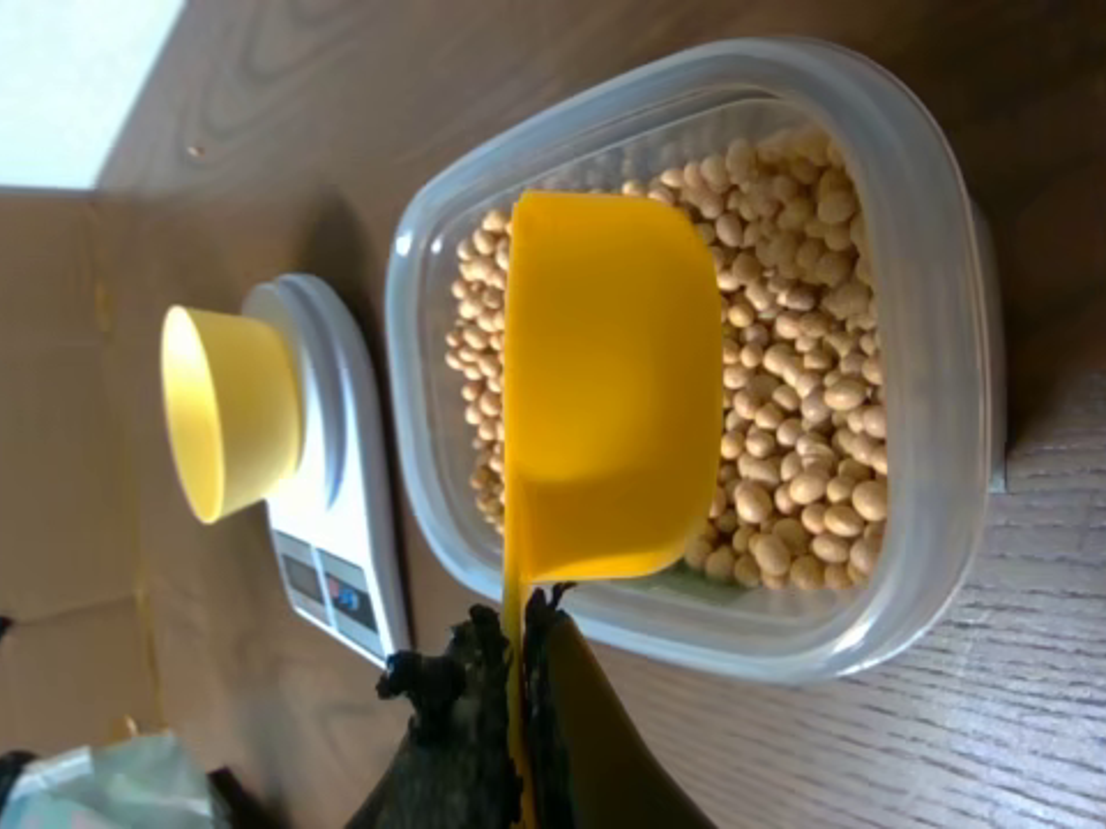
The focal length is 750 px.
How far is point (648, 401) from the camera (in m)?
0.100
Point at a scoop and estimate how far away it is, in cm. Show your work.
Location: (609, 295)
Edges: (611, 196), (611, 576)
Size in pixels = 576 - 196 = 380 px
Real size ≈ 5.5 cm
Depth = focal length × real size / size in pixels = 750 × 5.5 / 380 = 10.9 cm
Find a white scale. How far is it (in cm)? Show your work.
Location: (328, 505)
Edges: (300, 275), (346, 643)
Size in pixels = √((346 - 300)² + (643 - 275)²) = 371 px
Real size ≈ 21.7 cm
Depth = focal length × real size / size in pixels = 750 × 21.7 / 371 = 43.9 cm
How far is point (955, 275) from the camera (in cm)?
10.4
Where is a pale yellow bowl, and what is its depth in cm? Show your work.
Location: (231, 394)
Edges: (220, 315), (244, 504)
Size in pixels = √((244 - 220)² + (504 - 315)²) = 191 px
Real size ≈ 9.9 cm
Depth = focal length × real size / size in pixels = 750 × 9.9 / 191 = 38.9 cm
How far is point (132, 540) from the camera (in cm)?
111.3
